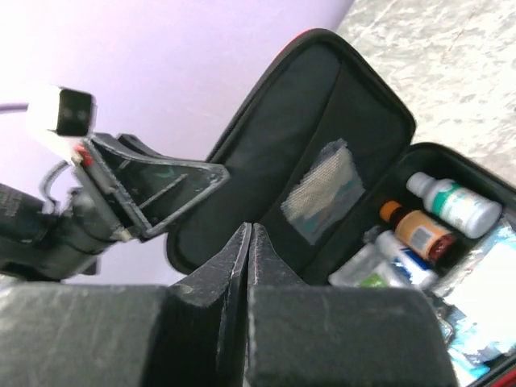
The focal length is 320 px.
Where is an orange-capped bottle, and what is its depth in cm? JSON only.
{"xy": [430, 239], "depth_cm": 36.8}
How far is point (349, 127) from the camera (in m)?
0.32
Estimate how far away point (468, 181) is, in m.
0.36
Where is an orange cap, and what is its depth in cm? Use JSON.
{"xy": [391, 205], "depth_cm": 42.8}
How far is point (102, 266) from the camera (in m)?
0.73
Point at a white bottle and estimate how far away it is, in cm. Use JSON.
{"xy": [461, 207], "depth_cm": 35.3}
